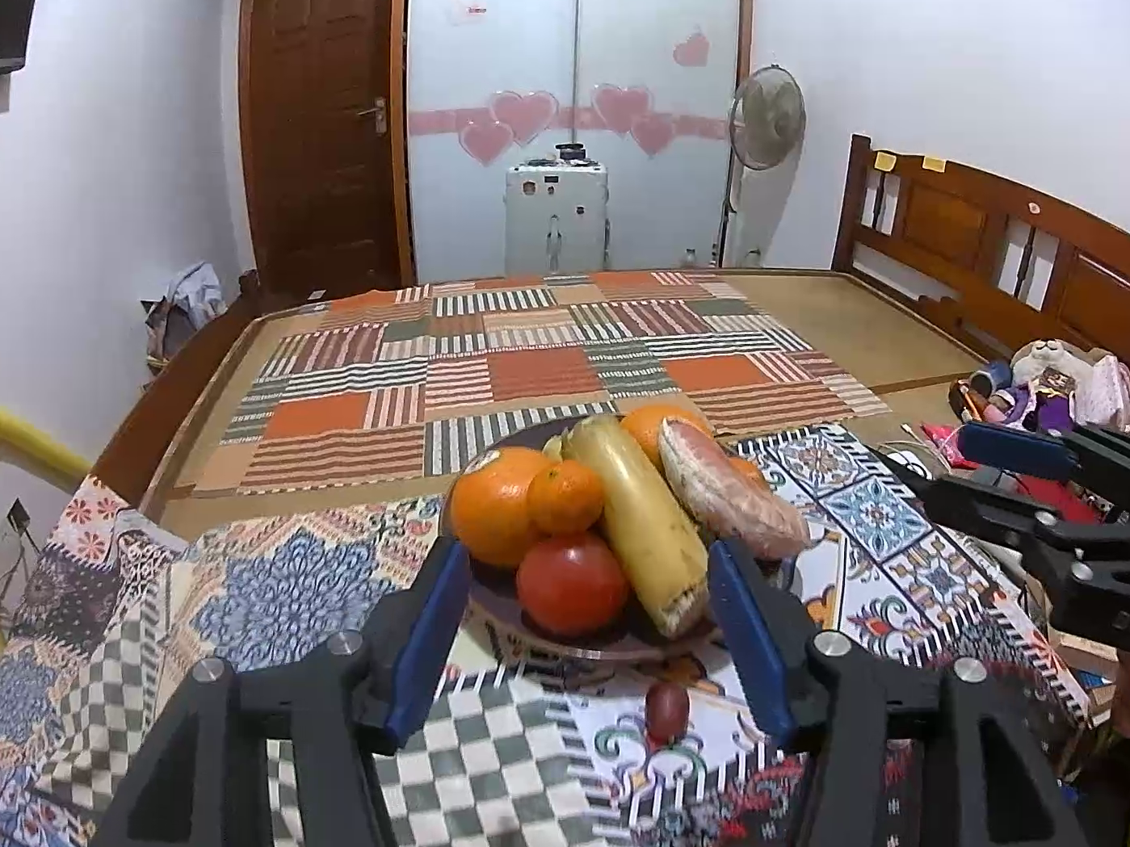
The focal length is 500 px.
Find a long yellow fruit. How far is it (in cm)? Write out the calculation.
Pixel: (647, 522)
Opposite edges: (608, 542), (676, 500)
Apparent size = √((676 − 608)² + (542 − 500)²) = 80 px
Actual size ≈ 3.6 cm
Depth = focal length × actual size / apparent size = 500 × 3.6 / 80 = 22.5 cm
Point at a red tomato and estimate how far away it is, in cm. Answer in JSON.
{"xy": [573, 584], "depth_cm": 20.0}
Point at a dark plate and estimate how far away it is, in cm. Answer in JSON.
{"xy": [590, 652], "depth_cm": 20.0}
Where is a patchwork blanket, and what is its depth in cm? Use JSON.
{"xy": [524, 375], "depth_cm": 84.7}
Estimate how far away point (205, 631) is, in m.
0.200
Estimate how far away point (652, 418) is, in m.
0.296
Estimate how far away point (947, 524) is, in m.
0.139
